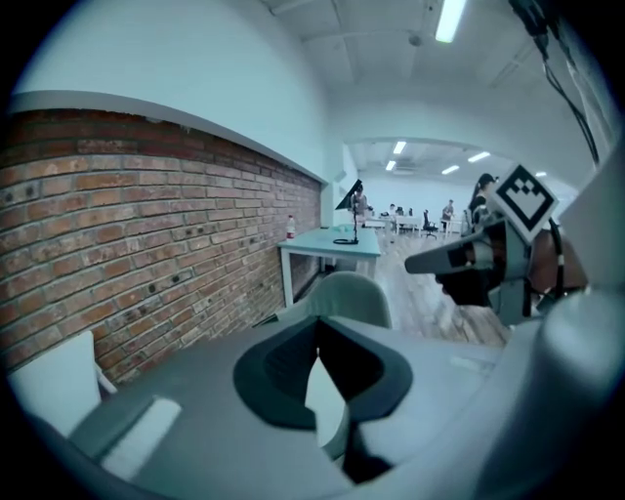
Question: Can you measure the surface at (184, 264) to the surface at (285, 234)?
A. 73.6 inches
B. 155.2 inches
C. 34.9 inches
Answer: C

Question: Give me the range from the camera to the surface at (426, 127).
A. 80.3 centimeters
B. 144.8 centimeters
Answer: B

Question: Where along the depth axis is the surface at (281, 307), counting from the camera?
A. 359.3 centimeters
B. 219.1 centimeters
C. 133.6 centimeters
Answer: C

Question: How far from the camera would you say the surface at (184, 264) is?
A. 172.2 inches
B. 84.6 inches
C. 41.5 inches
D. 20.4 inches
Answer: D

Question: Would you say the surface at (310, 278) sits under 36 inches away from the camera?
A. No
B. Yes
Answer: A

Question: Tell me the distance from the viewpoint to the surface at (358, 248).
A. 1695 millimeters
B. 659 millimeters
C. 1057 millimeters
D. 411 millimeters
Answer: C

